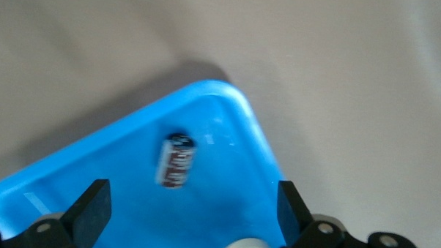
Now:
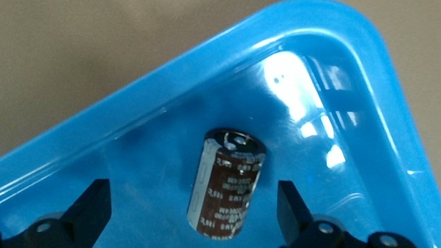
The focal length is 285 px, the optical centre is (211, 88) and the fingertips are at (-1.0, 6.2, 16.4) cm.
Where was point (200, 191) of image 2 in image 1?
[162, 165]
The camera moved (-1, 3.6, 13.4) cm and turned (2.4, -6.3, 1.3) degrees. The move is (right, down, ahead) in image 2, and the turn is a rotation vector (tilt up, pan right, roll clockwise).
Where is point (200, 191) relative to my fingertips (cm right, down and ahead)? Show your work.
In image 1: (162, 165)
Lens distortion: small
With the camera's turn undone = (162, 165) rotated by (-2.4, 6.3, -1.3) degrees = (195, 178)
Parallax in y = 178 - 191 = -13 px
Pixels from centre = 178 - 88 = 90 px
Depth = (focal length * move down - pixels from centre * move ahead) / parallax = (285 * 3.6 - 90 * 13.4) / (-13) = (1026 - 1206) / (-13) = -180 / (-13) = 13.8 cm
Right of the camera = (x - centre x) * depth / focal length = (200 - 211) * 13.8 / 285 = -0.5 cm
Down from the camera = (y - centre y) * depth / focal length = (191 - 88) * 13.8 / 285 = 5.0 cm
Offset = (right, down, depth) - fingertips = (-0.5, 5.0, 13.8) - (-1.0, 6.2, 16.4) = (0.5, -1.2, -2.6) cm
Would the fingertips close on that exact spot? maybe
